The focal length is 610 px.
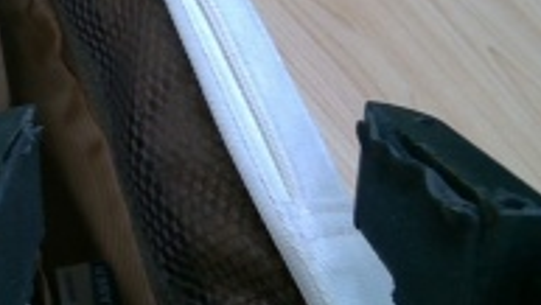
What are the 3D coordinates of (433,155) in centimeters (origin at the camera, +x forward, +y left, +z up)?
(8.8, -2.1, 0.0)

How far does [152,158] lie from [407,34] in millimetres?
193

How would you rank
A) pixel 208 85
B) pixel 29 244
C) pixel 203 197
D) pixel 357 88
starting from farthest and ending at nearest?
1. pixel 357 88
2. pixel 203 197
3. pixel 208 85
4. pixel 29 244

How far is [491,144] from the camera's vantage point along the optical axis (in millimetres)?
304

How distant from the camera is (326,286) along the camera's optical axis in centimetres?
12.7

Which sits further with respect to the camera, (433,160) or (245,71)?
(245,71)

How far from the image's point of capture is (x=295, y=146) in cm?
14.1

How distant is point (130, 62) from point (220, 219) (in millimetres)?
60

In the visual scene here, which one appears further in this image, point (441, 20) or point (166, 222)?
point (441, 20)

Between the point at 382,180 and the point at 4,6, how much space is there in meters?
0.218

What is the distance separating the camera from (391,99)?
0.299m

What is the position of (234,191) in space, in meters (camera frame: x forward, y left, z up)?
(0.160, 0.010, -0.010)

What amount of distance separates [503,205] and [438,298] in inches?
0.63

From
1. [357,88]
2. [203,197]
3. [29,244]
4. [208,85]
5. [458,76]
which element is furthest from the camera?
[458,76]

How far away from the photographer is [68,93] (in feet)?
0.786

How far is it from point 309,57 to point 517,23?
128 millimetres

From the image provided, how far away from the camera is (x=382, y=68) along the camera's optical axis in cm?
30.8

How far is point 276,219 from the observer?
12.9 centimetres

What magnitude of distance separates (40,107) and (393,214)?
18.4 centimetres

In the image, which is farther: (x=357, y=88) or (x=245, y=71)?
(x=357, y=88)

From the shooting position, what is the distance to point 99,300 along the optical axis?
0.201 m

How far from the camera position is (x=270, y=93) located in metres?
0.147

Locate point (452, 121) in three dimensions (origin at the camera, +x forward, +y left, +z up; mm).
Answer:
(304, -82, 15)
